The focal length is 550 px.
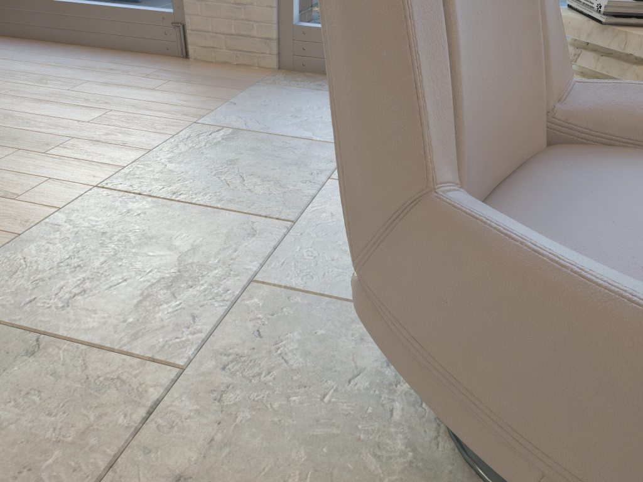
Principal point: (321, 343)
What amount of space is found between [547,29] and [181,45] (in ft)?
8.99

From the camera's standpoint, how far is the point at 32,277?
4.54ft

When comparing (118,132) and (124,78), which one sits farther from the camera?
(124,78)

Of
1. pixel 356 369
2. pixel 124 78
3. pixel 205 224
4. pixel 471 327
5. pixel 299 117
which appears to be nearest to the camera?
pixel 471 327

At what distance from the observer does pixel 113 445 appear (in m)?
0.98

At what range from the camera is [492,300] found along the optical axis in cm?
58

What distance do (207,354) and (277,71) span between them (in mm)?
2394

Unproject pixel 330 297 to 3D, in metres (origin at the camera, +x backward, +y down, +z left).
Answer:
(-1.37, -0.11, -0.02)

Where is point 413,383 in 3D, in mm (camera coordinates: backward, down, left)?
(-713, 52, -120)

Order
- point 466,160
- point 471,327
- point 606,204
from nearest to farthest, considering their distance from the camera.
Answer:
point 471,327 → point 466,160 → point 606,204

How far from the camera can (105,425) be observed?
1.02 metres

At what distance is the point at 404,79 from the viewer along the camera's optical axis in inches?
24.4

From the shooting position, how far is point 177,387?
1.10 m

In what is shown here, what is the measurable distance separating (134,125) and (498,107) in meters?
1.84

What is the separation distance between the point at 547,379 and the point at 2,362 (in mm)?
1066

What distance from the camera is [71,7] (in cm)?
321

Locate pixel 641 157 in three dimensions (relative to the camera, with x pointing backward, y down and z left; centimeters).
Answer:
(-99, -34, -58)

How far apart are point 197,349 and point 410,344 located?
626mm

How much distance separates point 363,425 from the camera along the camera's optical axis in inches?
40.9

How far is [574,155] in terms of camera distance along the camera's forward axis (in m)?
1.01

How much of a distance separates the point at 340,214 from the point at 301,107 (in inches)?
43.4

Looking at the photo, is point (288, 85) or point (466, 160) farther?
point (288, 85)

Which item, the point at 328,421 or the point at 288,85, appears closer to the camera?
the point at 328,421
